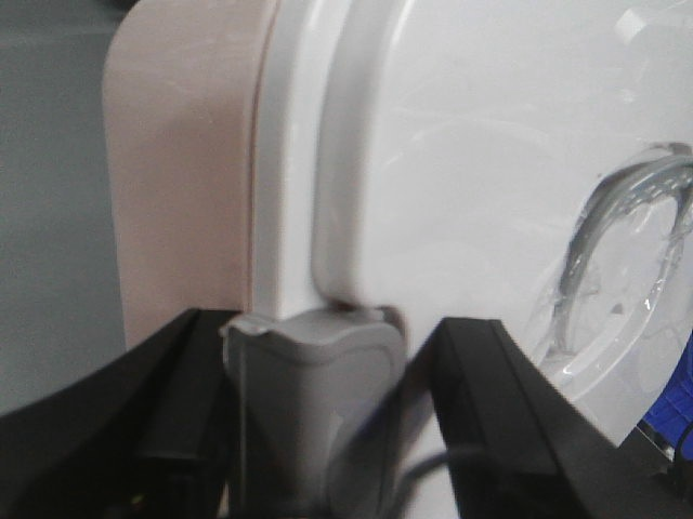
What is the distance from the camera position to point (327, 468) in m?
0.10

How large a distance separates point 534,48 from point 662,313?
16.9cm

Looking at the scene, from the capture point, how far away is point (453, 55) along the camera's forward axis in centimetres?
9.0

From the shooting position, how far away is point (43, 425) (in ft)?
0.23

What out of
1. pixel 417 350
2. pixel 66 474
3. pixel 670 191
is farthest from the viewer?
pixel 670 191

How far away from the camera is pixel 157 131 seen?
0.10m

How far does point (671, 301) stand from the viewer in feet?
0.73

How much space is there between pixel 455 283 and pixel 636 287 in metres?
0.11

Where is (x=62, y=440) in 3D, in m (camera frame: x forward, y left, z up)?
(0.065, 0.033, -0.025)

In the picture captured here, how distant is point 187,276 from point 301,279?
0.092 feet

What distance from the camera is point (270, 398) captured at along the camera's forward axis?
0.300ft

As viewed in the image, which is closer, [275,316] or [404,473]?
[275,316]

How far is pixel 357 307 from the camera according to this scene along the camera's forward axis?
9.6 centimetres

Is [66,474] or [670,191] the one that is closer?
[66,474]

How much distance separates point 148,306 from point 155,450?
0.181 feet

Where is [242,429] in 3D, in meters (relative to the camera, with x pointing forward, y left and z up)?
(0.096, 0.016, -0.035)

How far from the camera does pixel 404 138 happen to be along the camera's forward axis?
3.52 inches
